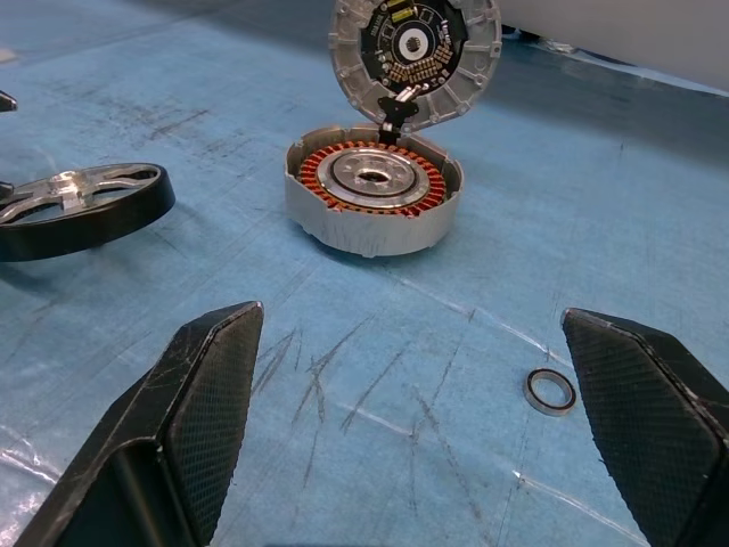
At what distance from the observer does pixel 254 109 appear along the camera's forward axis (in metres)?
0.355

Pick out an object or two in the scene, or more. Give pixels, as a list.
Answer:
- small metal ring (549,391)

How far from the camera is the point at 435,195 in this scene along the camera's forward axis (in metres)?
0.236

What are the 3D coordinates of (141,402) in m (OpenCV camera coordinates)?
(-0.031, 0.019, 0.065)

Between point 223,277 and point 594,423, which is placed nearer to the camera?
point 594,423

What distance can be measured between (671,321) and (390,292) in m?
0.146

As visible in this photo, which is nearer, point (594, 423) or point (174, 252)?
point (594, 423)

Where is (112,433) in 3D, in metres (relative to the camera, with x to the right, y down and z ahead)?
(-0.033, 0.022, 0.060)

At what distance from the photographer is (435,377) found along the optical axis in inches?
7.37

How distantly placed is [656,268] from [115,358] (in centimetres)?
28.7

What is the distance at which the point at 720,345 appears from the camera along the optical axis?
218 millimetres

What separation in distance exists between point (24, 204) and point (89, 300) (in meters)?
0.050

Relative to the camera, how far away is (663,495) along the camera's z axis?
0.226 feet

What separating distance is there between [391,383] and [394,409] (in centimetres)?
1.2

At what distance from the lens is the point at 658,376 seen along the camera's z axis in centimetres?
7.1

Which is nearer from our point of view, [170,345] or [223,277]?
[170,345]

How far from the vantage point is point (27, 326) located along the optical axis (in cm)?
18.4

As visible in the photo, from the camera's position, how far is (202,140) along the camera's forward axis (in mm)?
309
